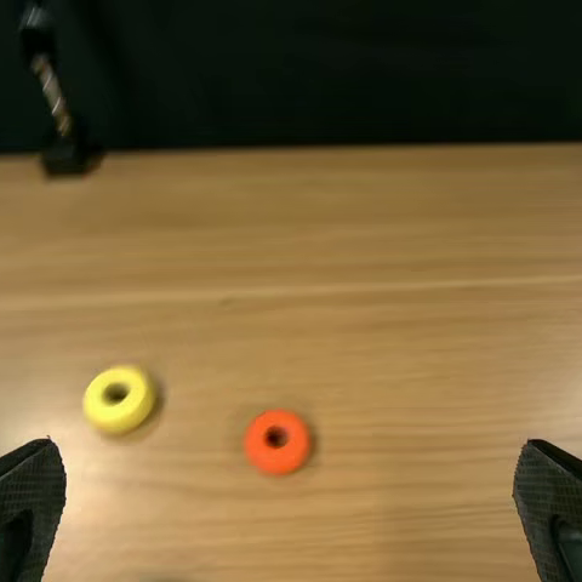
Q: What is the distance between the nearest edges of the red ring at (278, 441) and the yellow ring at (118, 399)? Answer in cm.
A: 7.1
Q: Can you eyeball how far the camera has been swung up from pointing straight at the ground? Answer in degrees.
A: 42
